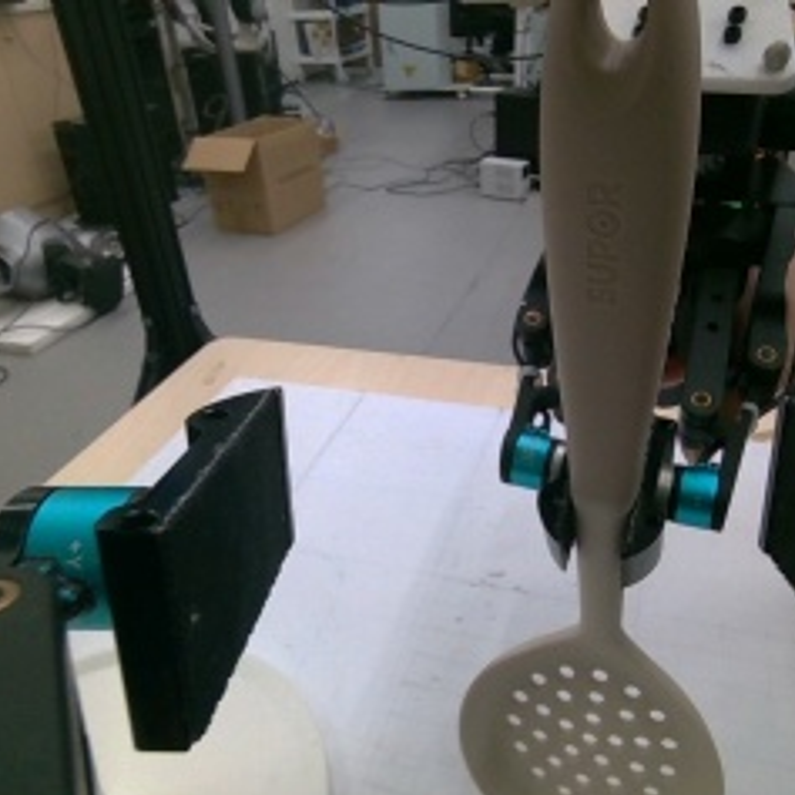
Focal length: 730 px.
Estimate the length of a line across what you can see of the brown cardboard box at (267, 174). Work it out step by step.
True size ≈ 46.7 cm
Endpoints: (211, 193), (320, 157)
Size in pixels = √((320 − 211)² + (193 − 157)²) = 115 px
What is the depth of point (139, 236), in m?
1.35
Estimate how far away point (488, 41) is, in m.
4.49
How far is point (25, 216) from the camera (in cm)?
228.5
